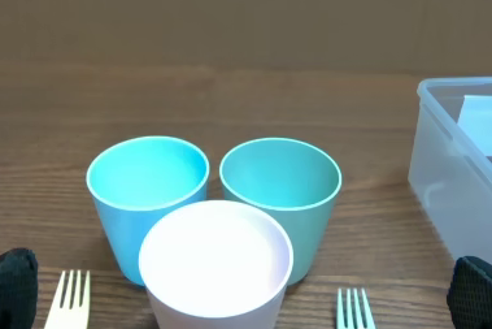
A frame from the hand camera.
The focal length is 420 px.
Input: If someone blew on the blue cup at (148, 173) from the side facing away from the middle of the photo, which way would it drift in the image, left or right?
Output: right
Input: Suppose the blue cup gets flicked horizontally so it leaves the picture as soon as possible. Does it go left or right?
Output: left
